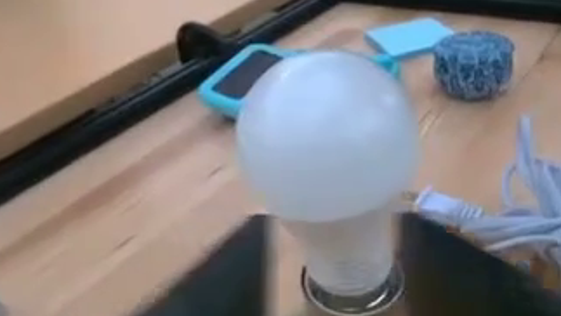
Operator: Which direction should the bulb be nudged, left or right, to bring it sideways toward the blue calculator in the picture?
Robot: left
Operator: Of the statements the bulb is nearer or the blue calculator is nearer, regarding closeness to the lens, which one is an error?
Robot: the blue calculator is nearer
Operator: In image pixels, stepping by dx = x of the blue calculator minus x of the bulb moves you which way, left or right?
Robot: left
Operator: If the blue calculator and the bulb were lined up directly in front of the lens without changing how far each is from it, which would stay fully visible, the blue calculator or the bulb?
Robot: the bulb
